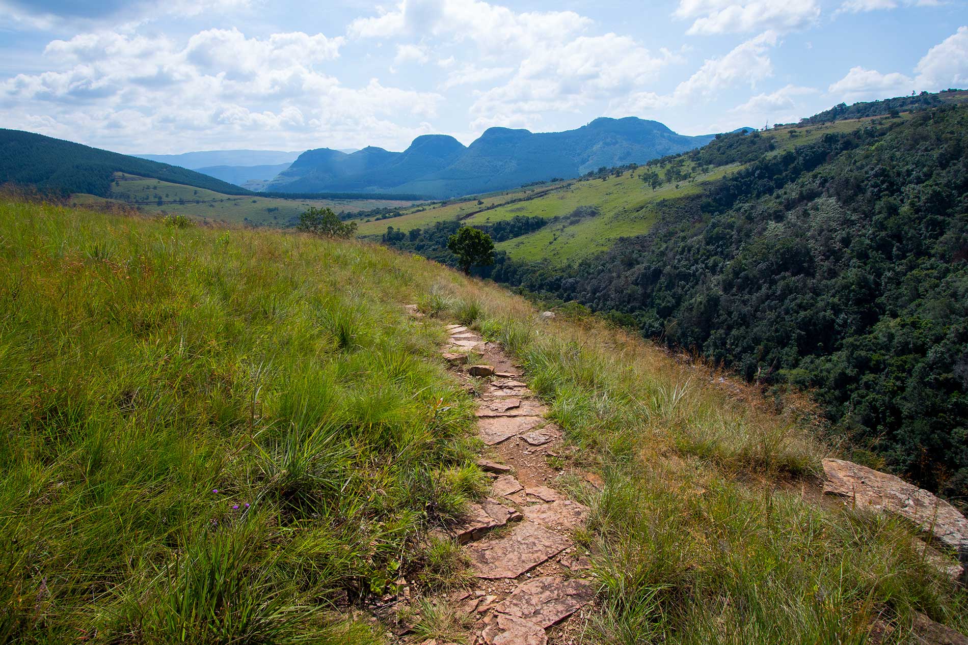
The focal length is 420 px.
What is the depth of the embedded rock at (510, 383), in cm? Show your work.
Edge pixels: (491, 383), (526, 384)
Physical span ≈ 40.2 cm
Apparent span = sqrt((526 - 491)^2 + (384 - 383)^2) = 35 px
Depth = focal length * physical span / apparent span = 420 * 40.2 / 35 = 482.4 cm
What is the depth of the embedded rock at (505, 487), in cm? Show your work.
Edge pixels: (491, 487), (523, 487)
Physical span ≈ 21.8 cm
Apparent span = 523 - 491 = 32 px
Depth = focal length * physical span / apparent span = 420 * 21.8 / 32 = 286.1 cm
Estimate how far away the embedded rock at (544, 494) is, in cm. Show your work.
Edge pixels: (526, 488), (562, 499)
Physical span ≈ 26.5 cm
Apparent span = sqrt((562 - 526)^2 + (499 - 488)^2) = 38 px
Depth = focal length * physical span / apparent span = 420 * 26.5 / 38 = 292.9 cm
